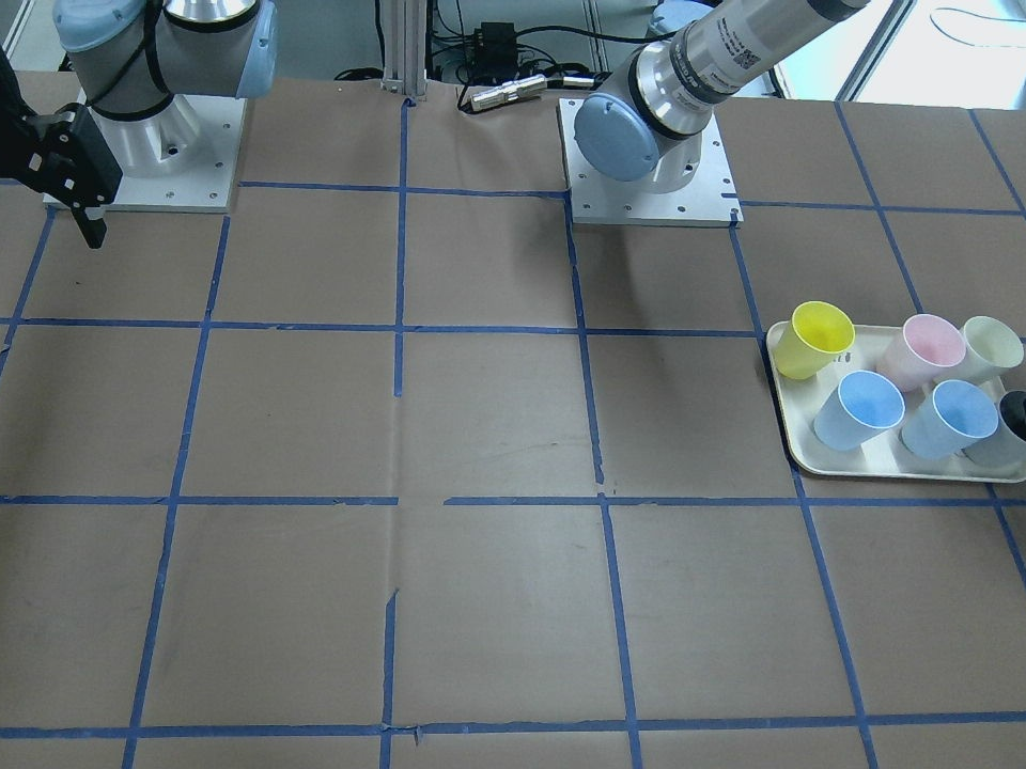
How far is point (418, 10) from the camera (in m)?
1.081
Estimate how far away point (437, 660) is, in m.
0.766
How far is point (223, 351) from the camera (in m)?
0.941
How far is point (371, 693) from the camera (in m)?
0.745
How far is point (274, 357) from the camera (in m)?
0.940
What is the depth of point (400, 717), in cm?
73.9
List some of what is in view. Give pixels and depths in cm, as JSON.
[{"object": "grey ikea cup", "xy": [1004, 448], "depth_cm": 85.7}, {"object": "blue cup", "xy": [958, 414], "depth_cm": 88.8}, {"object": "cream white cup", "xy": [992, 347], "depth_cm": 93.1}, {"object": "blue cup near yellow", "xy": [867, 404], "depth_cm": 89.4}, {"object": "beige tray", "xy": [844, 418], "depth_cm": 85.7}, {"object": "pink cup", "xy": [928, 345], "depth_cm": 93.8}]
